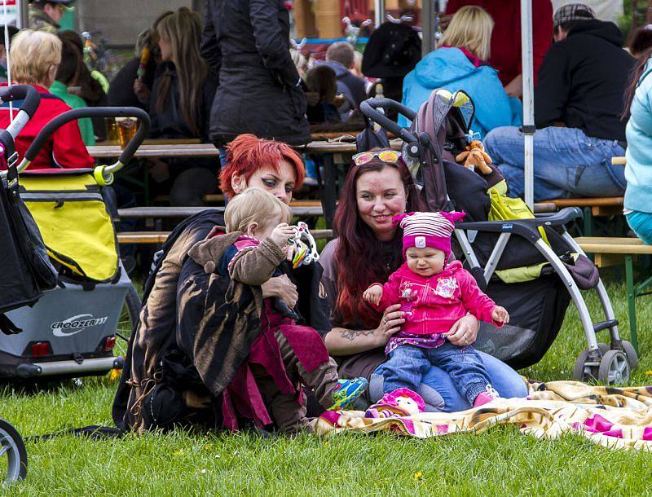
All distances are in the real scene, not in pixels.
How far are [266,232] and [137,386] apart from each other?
0.89 metres

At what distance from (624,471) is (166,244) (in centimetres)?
224

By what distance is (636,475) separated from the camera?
6.79 meters

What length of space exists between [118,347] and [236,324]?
481cm

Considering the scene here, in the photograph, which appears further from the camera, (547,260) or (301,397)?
(547,260)

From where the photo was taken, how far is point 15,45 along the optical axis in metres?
11.4

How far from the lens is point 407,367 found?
8766mm

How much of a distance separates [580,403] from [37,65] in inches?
156

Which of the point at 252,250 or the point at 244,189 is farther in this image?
the point at 244,189

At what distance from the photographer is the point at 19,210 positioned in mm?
7082

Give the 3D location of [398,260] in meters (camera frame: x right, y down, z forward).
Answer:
(0.33, 0.05, 9.51)

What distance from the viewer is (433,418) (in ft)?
27.0

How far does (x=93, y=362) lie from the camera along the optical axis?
405 inches

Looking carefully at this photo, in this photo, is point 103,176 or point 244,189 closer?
point 244,189

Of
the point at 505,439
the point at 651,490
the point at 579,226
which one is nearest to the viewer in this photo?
the point at 651,490

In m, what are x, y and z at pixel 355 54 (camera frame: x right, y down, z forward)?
(0.43, -2.78, 29.41)

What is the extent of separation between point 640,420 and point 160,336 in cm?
193

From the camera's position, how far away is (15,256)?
6.75 meters

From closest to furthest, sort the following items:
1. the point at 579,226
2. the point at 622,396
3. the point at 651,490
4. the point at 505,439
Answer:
the point at 651,490
the point at 505,439
the point at 622,396
the point at 579,226

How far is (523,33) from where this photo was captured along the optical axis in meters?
13.2

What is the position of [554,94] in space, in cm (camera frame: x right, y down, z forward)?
(175, -118, 1571)

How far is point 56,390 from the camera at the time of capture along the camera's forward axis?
10664 mm

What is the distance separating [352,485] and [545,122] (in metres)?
9.40
